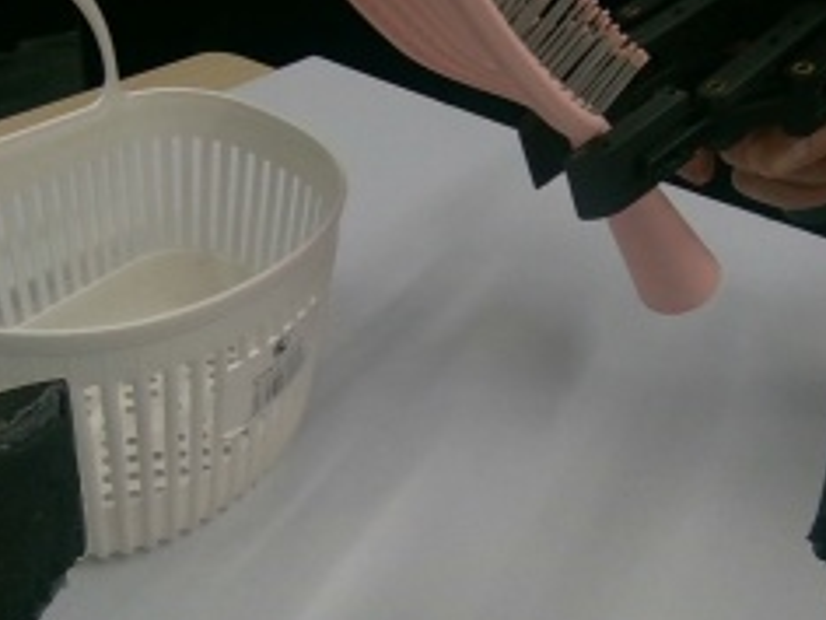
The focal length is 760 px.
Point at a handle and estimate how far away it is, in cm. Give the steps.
Position in the image: (666, 257)
Endpoints: (634, 275), (696, 234)
Apparent size = sqrt((696 - 634)^2 + (275 - 234)^2) = 74 px
Real size ≈ 2.4 cm
Depth = focal length * real size / apparent size = 760 * 2.4 / 74 = 24.6 cm
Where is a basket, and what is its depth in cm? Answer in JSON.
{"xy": [99, 253], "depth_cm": 30.1}
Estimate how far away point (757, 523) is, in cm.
30.7
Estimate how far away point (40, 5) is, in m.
2.105
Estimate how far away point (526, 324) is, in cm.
38.8
